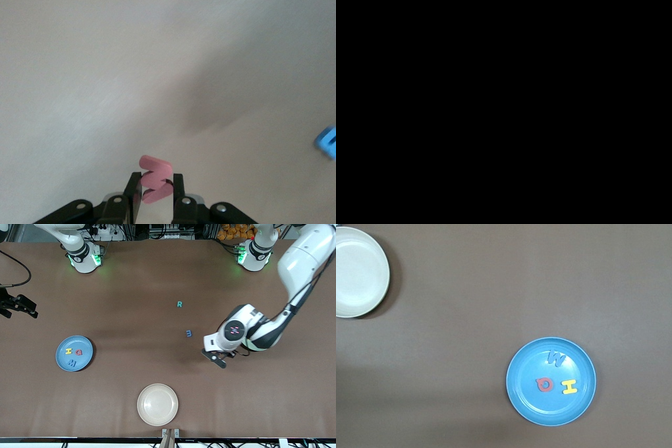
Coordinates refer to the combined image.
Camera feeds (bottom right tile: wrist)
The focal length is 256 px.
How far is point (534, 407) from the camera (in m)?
0.582
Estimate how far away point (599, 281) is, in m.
0.572
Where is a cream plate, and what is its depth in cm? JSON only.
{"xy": [353, 272], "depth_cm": 58.3}
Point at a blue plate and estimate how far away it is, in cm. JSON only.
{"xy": [525, 367], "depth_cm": 57.8}
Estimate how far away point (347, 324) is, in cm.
59.4
